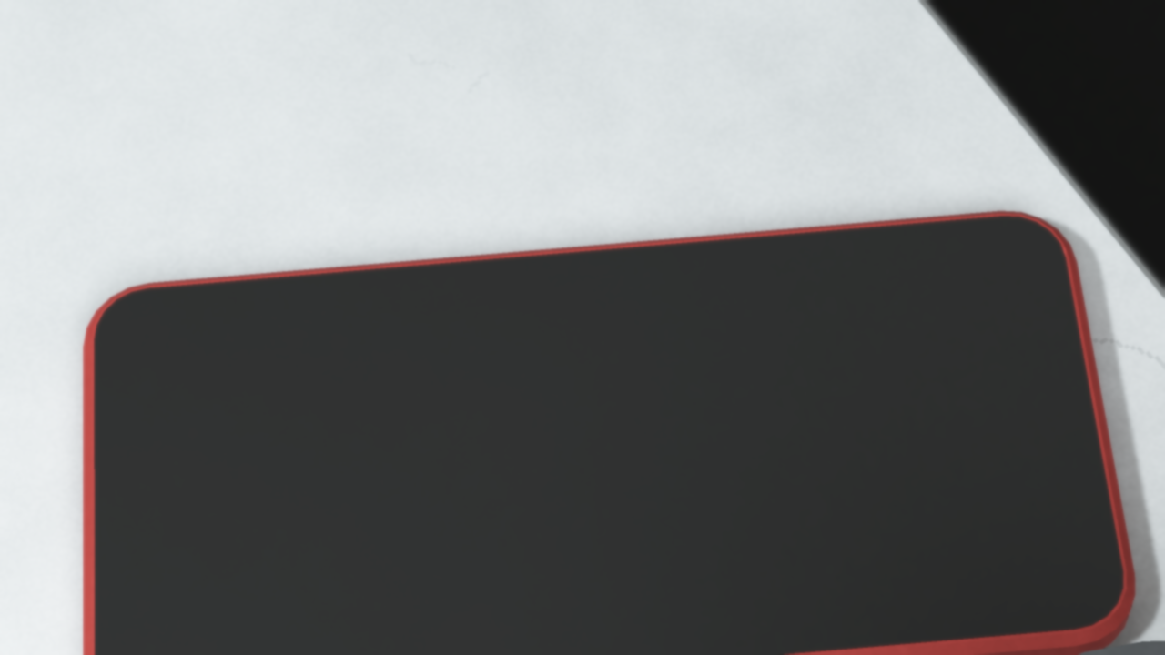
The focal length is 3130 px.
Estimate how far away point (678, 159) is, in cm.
52.2
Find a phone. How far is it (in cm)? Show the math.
Position in the image: (612, 452)
Edges: (83, 432), (1108, 432)
Size in the image = 1108 − 83 = 1025 px
True size ≈ 16.0 cm
Depth = focal length × true size ÷ size in the image = 3130 × 16.0 ÷ 1025 = 48.9 cm
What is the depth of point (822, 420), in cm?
48.7
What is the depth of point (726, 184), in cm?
51.9
